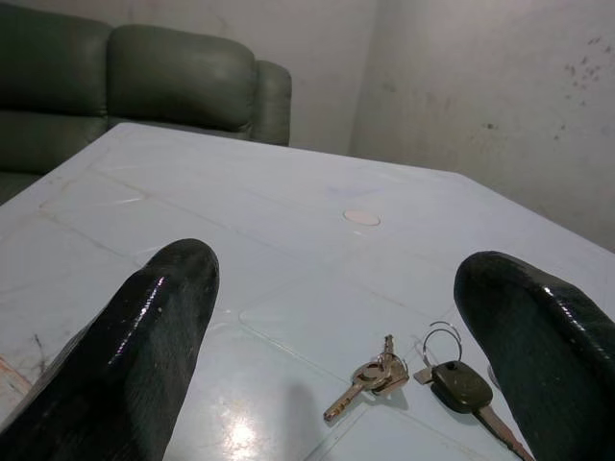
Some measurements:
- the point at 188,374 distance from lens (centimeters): 8
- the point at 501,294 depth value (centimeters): 8
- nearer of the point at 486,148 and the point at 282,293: point at 282,293
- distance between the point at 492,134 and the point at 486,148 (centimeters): 4
